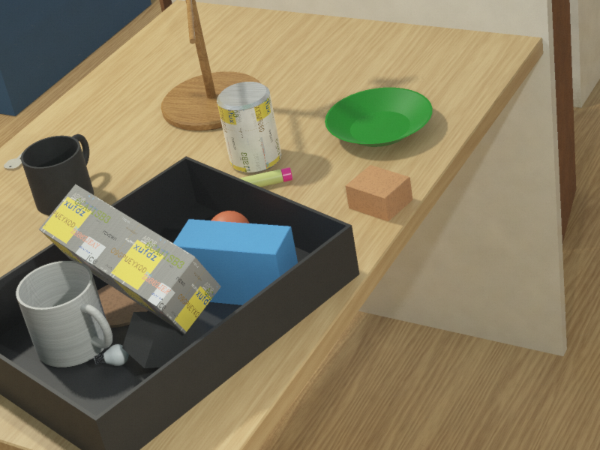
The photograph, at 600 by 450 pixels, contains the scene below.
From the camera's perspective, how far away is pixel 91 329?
150.1 cm

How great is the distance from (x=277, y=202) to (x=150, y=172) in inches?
11.87

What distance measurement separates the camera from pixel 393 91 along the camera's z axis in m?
1.89

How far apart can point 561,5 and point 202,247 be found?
117.9 cm

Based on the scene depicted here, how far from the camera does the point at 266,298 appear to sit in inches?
57.73

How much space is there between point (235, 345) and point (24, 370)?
234 millimetres

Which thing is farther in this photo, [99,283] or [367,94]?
[367,94]

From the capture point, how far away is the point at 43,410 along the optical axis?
56.12 inches

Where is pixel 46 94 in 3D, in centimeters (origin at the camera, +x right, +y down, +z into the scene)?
(-69.5, -35.6, 352.8)

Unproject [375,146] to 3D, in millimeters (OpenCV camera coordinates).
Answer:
(106, -110, 1812)

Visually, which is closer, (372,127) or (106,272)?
(106,272)

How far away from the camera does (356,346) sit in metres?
2.48

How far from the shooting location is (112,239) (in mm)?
1472

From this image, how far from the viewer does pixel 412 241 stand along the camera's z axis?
2.38m

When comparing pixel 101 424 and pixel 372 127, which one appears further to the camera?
pixel 372 127

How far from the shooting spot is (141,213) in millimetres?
1694

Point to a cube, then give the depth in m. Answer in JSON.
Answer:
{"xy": [152, 340], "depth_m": 1.447}

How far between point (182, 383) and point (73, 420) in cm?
12.3
